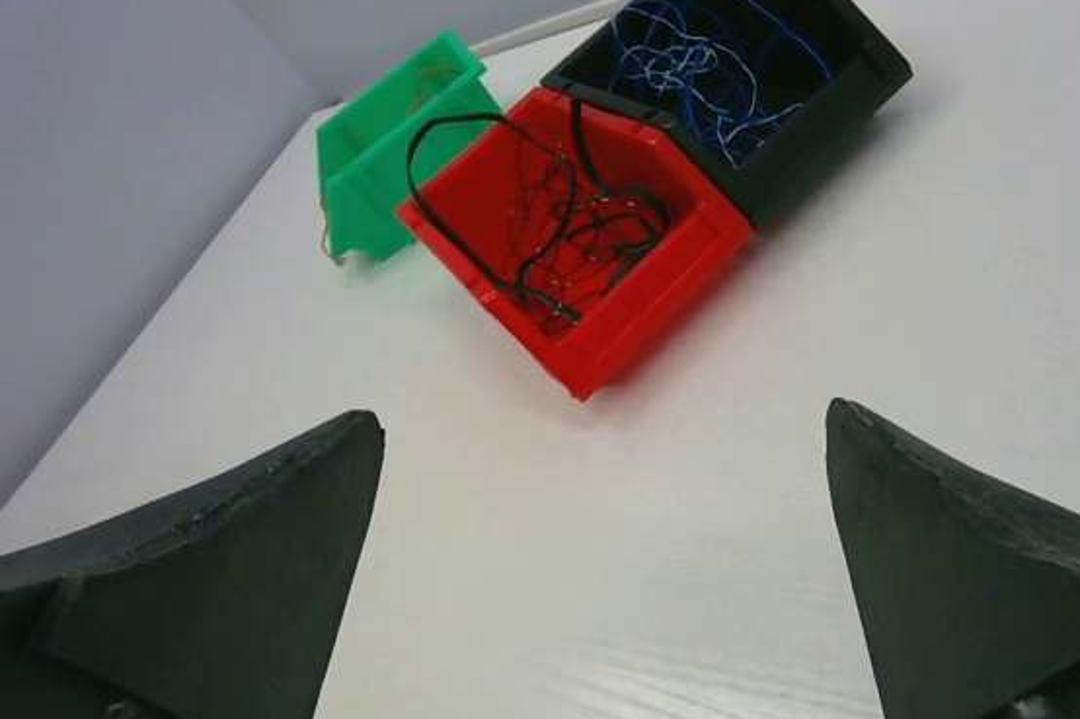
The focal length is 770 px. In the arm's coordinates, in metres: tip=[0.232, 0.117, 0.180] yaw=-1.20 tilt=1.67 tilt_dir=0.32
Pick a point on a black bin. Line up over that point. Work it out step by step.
Black bin: at (761, 67)
Where the gripper would land: (859, 706)
Error right in the image: about 0.031 m (measured in the arm's xy plane; from this camera angle, the point appears left of the landing spot)
Error up in the image: about 0.359 m
Image right, in the arm's axes = (cos(yaw), sin(yaw)) = (cos(-1.20), sin(-1.20)) = (0.362, -0.932)
Image up, in the arm's axes = (-sin(yaw), cos(yaw)) = (0.932, 0.362)
Move = error right * image right + error up * image up = 0.031 * (0.362, -0.932) + 0.359 * (0.932, 0.362) = (0.346, 0.101) m
Target = tip + move = (0.232, 0.117) + (0.346, 0.101) = (0.578, 0.218) m
Distance to move = sqrt(0.346^2 + 0.101^2) = 0.360 m
Lined up before moving (within 0.02 m)? 0.360 >= 0.02, so no
